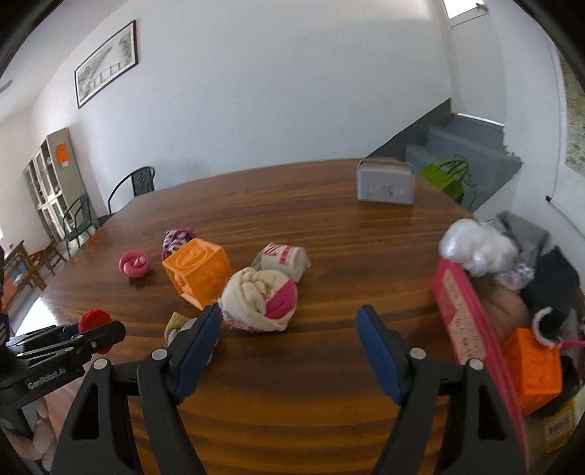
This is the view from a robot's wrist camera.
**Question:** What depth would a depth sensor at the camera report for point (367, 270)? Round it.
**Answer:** 0.24 metres

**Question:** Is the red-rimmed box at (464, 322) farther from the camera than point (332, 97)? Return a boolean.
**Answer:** false

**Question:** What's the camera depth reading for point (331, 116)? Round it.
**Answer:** 1.51 metres

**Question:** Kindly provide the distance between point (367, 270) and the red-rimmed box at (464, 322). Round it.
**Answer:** 0.13 metres

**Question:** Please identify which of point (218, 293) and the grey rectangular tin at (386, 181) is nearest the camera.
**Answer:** point (218, 293)

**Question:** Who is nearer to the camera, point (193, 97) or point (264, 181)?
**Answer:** point (264, 181)

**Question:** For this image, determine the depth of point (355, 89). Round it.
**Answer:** 1.34 metres

